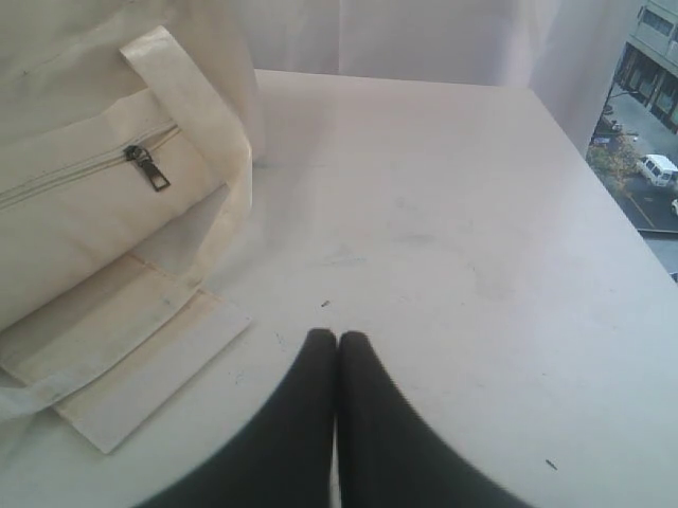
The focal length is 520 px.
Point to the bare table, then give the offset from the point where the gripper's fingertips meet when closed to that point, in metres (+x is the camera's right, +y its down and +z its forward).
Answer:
(445, 234), offset (0.087, -0.030, 0.300)

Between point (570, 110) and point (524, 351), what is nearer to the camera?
point (524, 351)

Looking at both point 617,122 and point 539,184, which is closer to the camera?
point 539,184

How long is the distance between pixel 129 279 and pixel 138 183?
0.067 meters

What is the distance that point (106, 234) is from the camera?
323 mm

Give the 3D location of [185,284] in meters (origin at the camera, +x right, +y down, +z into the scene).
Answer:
(-0.102, 0.035, 0.351)

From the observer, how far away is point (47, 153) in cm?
30.3

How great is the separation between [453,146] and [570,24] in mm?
306

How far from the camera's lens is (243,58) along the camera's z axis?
0.378 metres

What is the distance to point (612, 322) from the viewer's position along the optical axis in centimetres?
35.5

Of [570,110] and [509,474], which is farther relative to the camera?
[570,110]

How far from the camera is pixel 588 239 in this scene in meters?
0.429

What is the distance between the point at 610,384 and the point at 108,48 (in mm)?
359

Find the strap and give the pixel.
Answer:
(196,106)

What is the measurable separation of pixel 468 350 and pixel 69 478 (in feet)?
0.739

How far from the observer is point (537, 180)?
0.500 m

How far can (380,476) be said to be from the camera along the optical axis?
65 millimetres

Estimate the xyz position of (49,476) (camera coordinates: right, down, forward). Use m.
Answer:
(-0.136, 0.115, 0.248)

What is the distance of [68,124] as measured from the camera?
0.312 meters
